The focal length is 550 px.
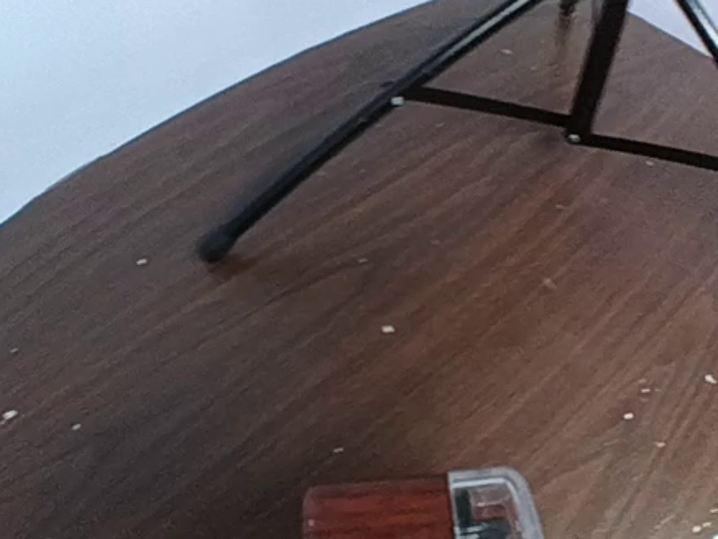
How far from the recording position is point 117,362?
12.72 inches

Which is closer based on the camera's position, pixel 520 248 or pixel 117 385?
pixel 117 385

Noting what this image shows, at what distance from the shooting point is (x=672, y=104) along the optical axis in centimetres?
45.5

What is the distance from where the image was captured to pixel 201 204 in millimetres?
397

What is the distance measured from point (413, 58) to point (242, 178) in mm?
210

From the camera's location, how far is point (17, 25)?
1.091 ft

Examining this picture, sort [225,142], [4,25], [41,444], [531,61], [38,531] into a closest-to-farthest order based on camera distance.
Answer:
[38,531], [41,444], [4,25], [225,142], [531,61]

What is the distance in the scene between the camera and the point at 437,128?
434 millimetres

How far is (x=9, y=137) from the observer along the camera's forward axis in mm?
380

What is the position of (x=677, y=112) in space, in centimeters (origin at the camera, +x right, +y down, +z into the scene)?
(29.7, -15.3, 44.7)

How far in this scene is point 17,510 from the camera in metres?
0.266

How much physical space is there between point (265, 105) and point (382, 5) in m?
0.192

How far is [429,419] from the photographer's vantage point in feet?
0.957

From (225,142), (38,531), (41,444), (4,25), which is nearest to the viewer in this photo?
(38,531)

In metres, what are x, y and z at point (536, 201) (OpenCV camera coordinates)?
(0.128, -0.050, 0.383)

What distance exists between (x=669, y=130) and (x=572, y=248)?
188 mm

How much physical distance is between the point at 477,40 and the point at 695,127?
0.285 meters

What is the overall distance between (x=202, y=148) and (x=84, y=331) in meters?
0.177

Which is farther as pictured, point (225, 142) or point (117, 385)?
point (225, 142)

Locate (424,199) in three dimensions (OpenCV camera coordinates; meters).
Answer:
(0.046, -0.050, 0.388)

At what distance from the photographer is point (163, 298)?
0.349 m

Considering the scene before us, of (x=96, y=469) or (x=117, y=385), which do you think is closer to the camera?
(x=96, y=469)

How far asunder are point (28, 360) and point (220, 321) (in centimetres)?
14.1
